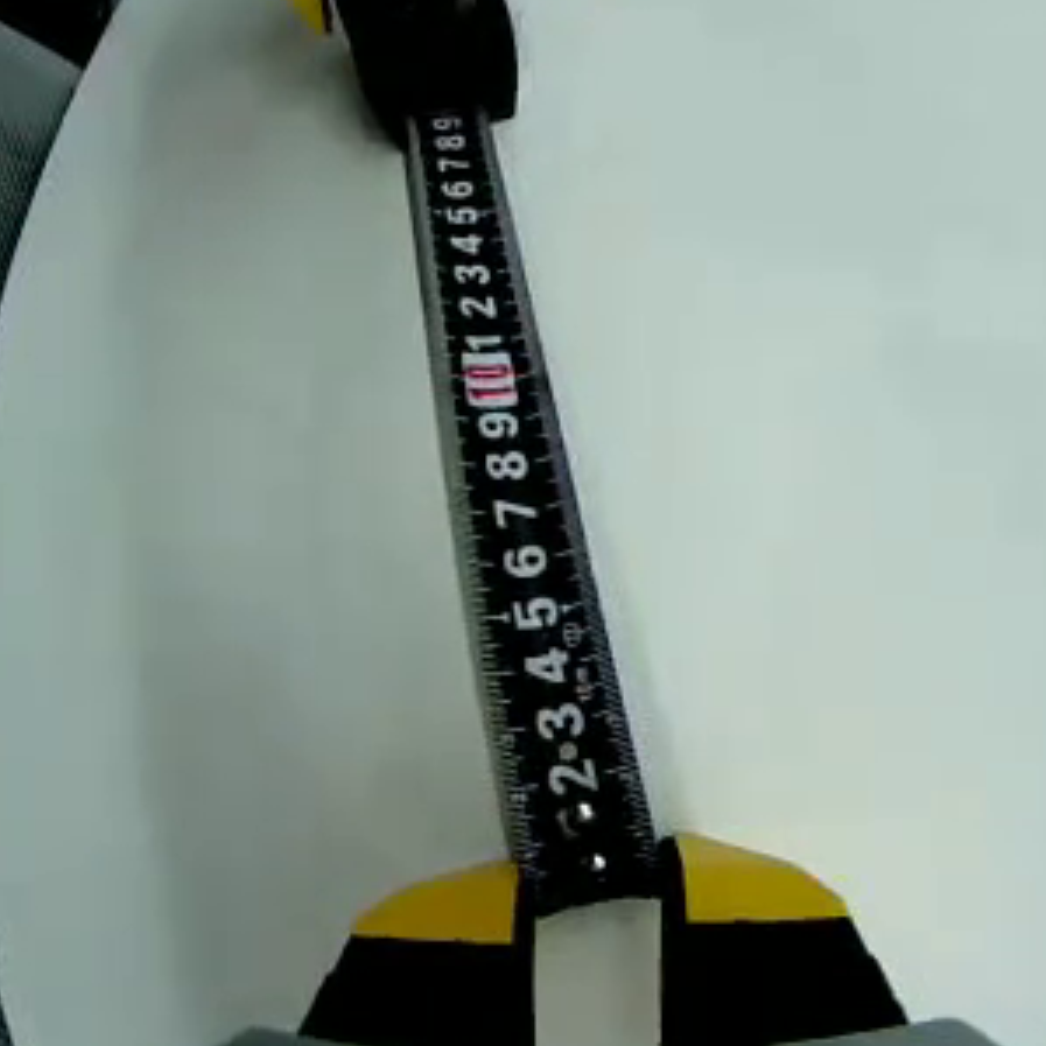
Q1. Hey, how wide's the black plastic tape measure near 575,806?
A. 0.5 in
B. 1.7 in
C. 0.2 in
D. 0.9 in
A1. D.

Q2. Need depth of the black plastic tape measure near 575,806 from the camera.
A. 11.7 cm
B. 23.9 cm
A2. A.

